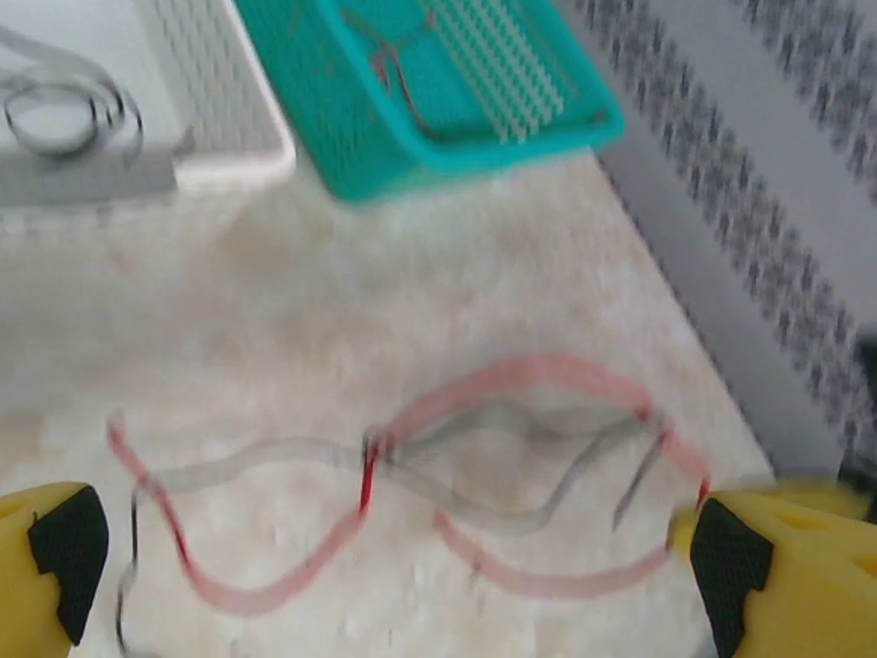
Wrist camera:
Centering the tool tip on the white basket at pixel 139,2 calls for a sideways translation of 16.3 cm to the left.
The white basket sits 37.1 cm from the camera.
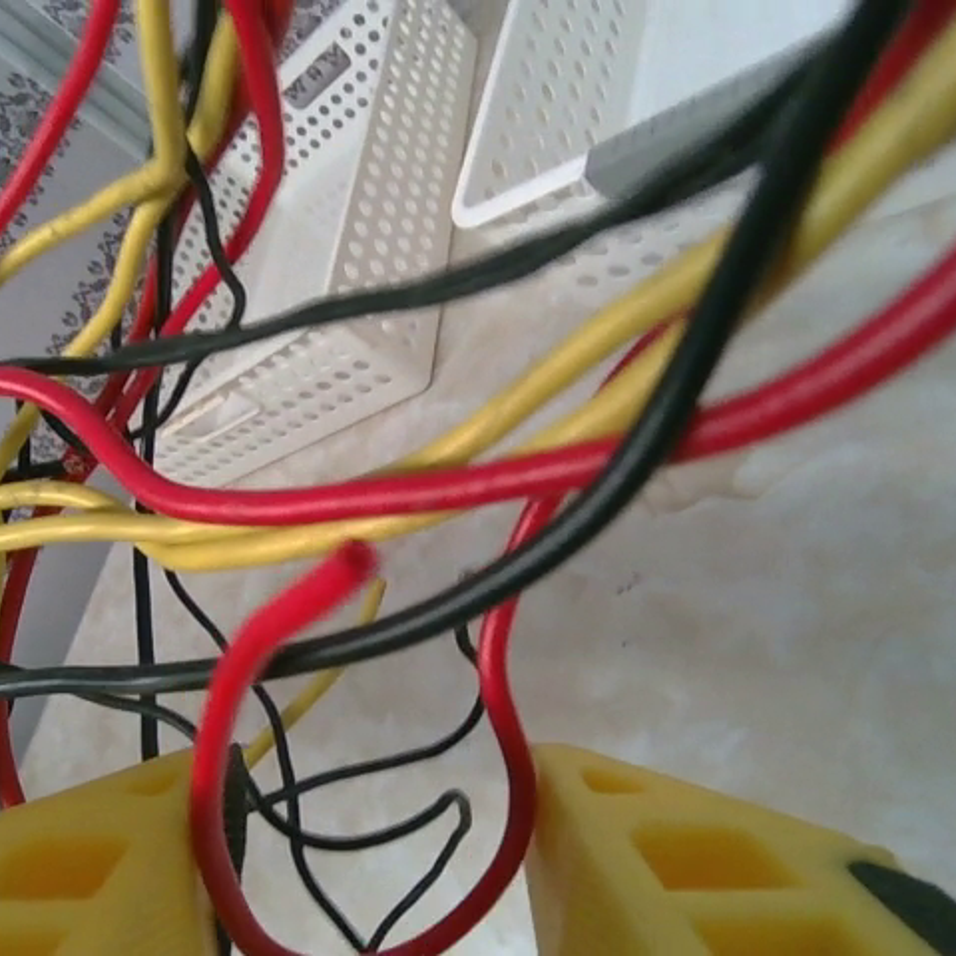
Centering the tool tip on the white basket at pixel 361,218 calls for a sideways translation of 0.7 cm to the left.
The white basket at pixel 361,218 sits 39.5 cm from the camera.
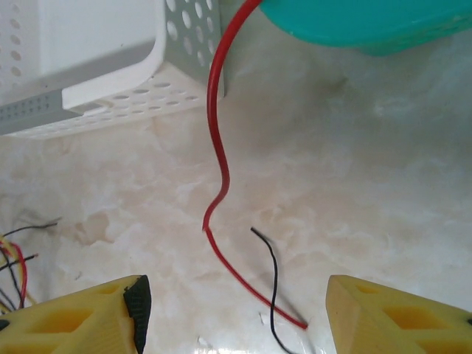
Centering the tool tip on the teal basket at pixel 379,27 calls for a sideways translation of 3.6 cm to the right.
The white basket at pixel 104,63 sits 24.6 cm from the camera.
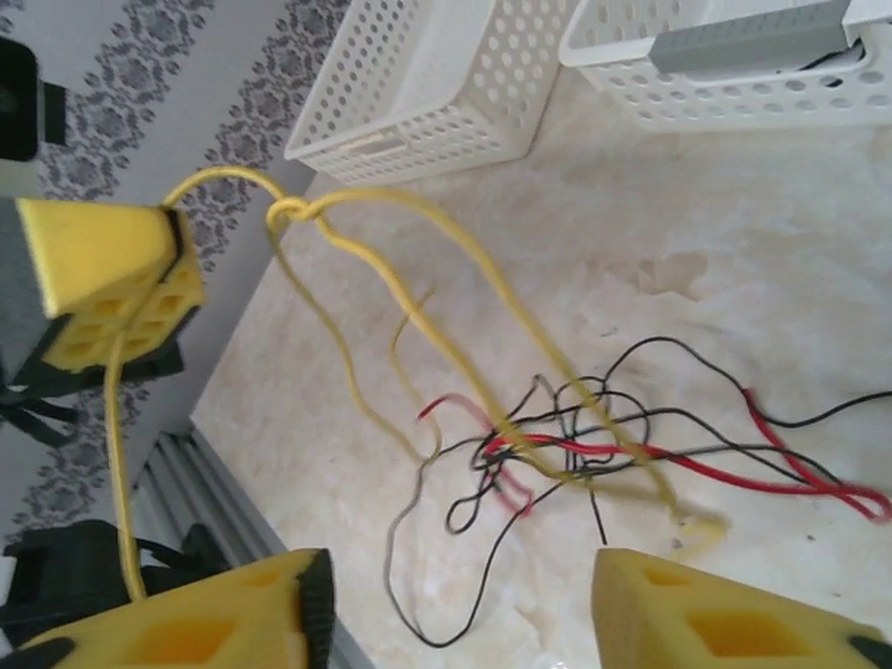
Centering the tool tip on the white basket at pixel 469,102 calls for a sideways translation of 0.8 cm to the right.
The white basket at pixel 469,102 sits 37.6 cm from the camera.
